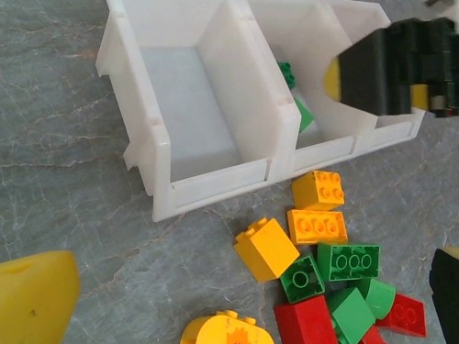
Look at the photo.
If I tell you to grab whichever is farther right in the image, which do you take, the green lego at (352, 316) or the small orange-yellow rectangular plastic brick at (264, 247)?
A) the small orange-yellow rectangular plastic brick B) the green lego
B

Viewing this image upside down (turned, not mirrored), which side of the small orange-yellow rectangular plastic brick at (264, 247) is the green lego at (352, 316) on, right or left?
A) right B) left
B

